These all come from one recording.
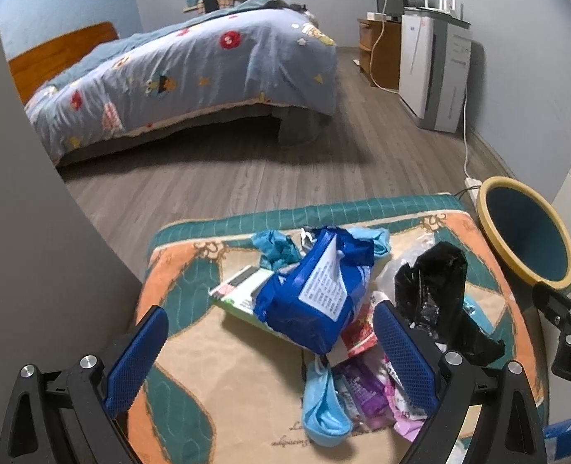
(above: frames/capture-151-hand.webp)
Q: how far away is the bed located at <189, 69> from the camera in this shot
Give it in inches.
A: 29.2
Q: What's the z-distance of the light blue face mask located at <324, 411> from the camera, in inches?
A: 6.5
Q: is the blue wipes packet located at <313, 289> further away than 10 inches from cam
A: no
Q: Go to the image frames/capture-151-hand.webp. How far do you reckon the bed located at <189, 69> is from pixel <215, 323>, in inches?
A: 34.8
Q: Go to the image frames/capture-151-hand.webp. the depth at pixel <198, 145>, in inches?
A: 40.9
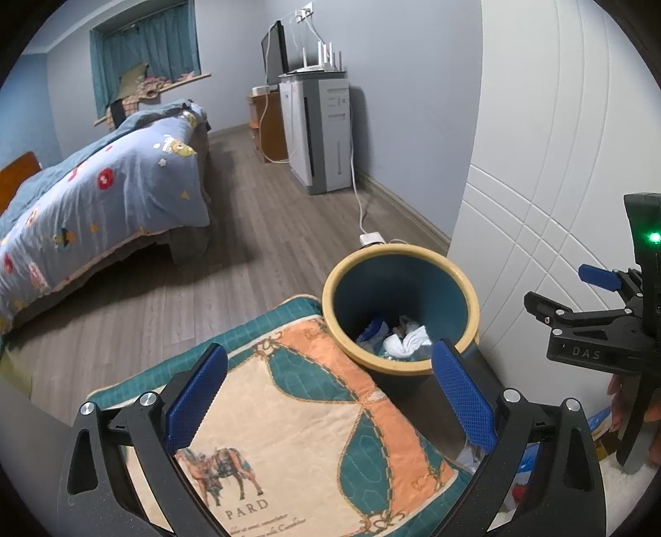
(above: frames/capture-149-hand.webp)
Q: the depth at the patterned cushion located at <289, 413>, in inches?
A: 11.6
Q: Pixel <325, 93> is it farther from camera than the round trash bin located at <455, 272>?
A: yes
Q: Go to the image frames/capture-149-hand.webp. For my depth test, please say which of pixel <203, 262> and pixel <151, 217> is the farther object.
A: pixel <203, 262>
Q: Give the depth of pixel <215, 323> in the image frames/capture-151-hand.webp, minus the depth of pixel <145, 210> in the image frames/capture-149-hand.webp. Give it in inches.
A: -15.4
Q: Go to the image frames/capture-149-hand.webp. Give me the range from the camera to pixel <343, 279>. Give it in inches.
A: 17.5
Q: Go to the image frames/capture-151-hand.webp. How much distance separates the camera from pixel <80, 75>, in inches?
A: 39.6
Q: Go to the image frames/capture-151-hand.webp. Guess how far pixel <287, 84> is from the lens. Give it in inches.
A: 28.7
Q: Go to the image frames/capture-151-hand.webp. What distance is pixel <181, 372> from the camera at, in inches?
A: 8.5
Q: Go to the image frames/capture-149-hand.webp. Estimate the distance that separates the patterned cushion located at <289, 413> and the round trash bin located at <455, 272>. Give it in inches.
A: 14.1
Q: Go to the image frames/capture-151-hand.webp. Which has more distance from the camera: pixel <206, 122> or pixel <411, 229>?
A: pixel <206, 122>
